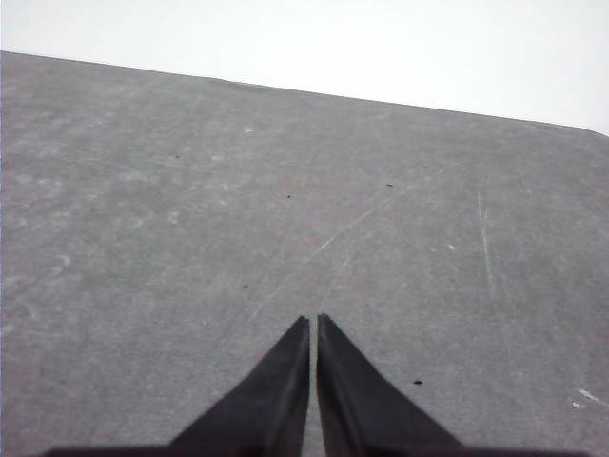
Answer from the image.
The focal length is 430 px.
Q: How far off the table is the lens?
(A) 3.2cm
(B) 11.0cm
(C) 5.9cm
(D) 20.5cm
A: (D) 20.5cm
